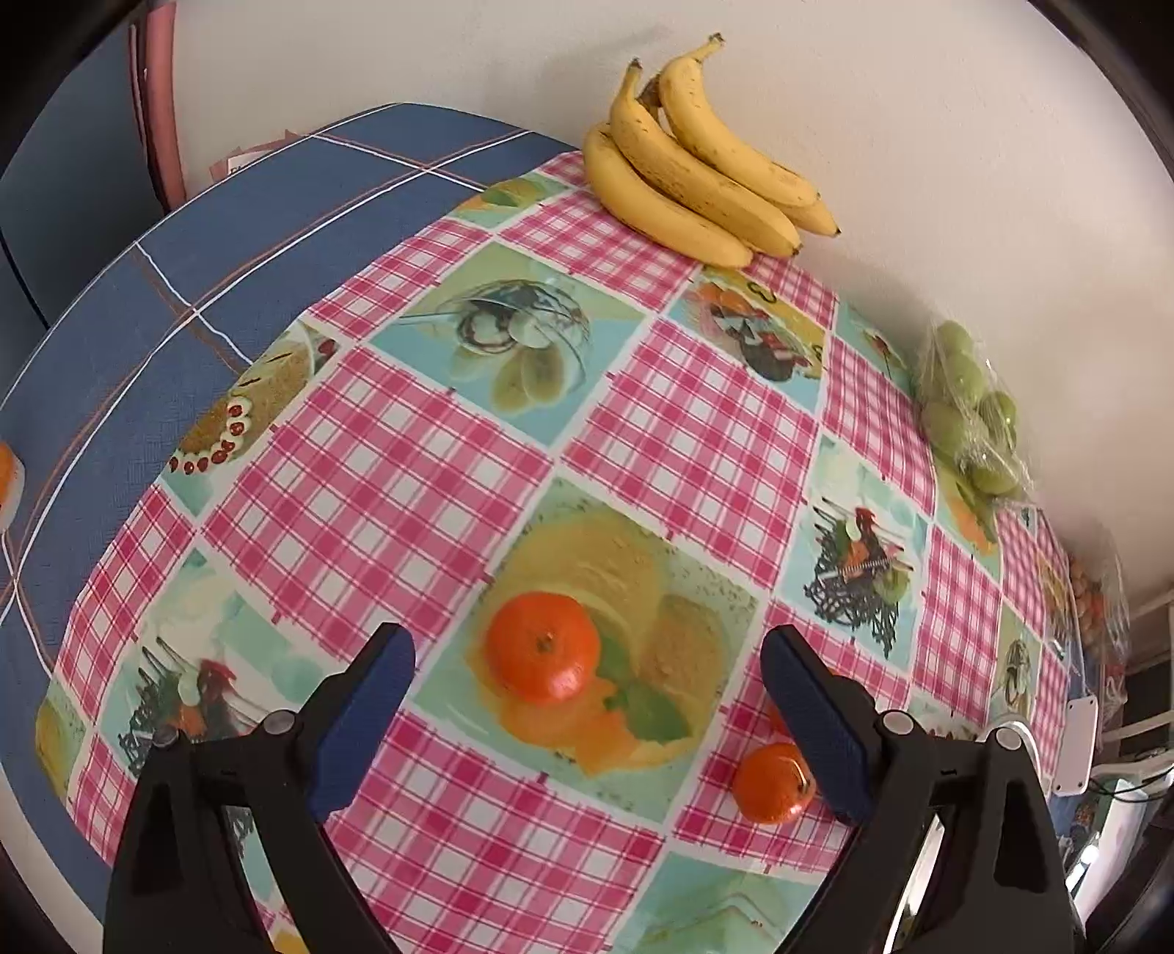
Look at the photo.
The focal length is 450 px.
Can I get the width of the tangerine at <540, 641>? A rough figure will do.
4 centimetres
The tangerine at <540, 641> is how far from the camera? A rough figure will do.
14 centimetres
